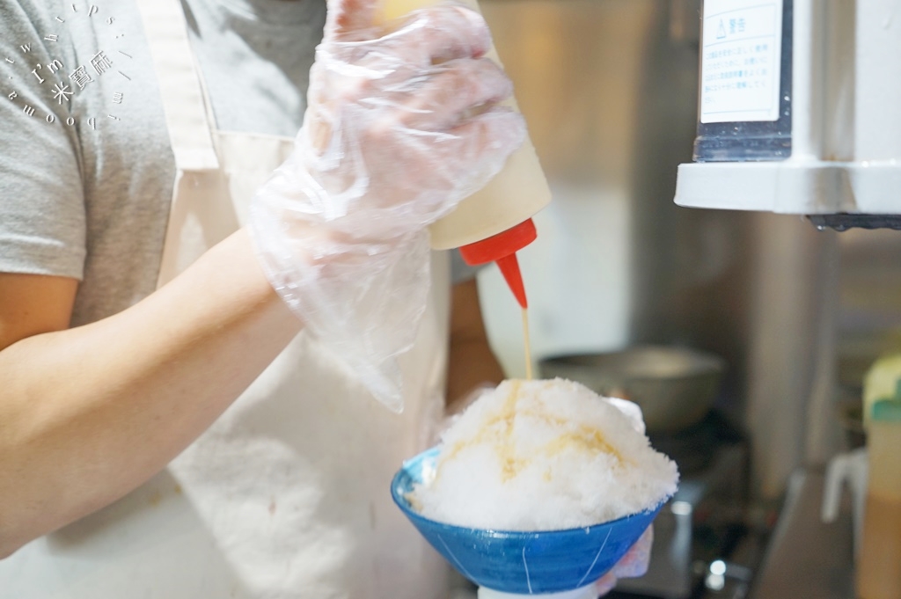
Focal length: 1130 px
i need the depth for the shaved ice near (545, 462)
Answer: 675 mm.
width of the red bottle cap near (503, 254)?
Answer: 44 mm.
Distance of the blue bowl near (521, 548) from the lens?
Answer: 624 mm.
